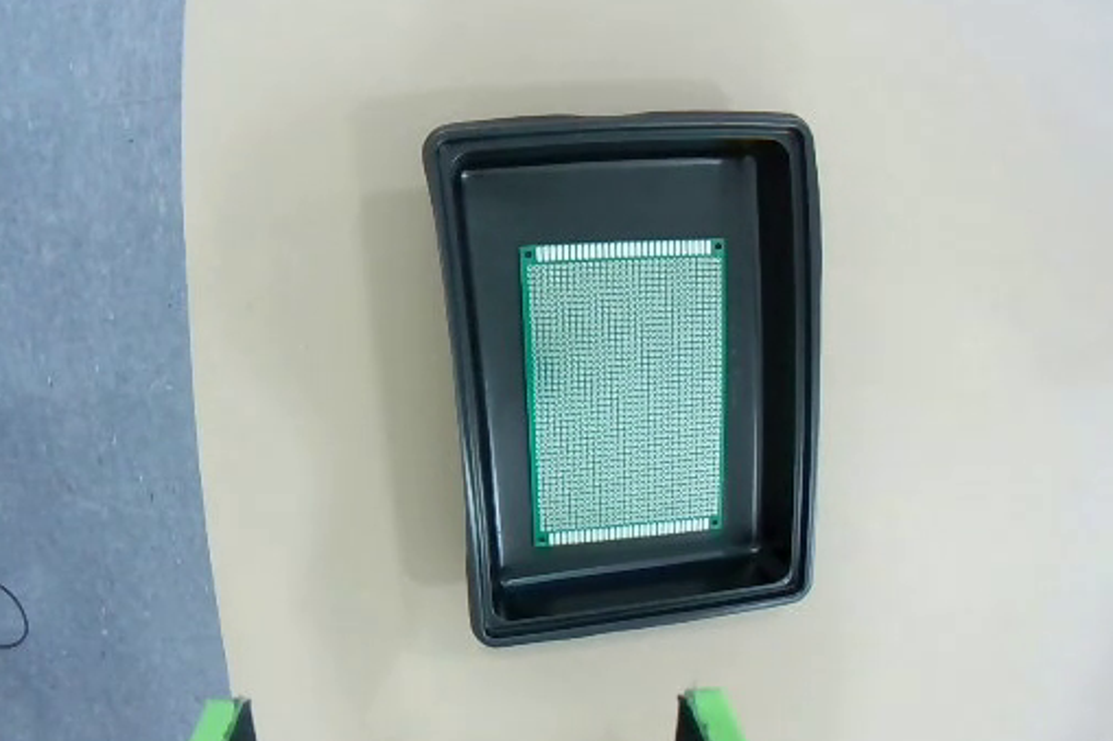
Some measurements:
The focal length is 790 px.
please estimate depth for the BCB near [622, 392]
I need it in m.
0.300
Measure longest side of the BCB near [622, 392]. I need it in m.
0.119
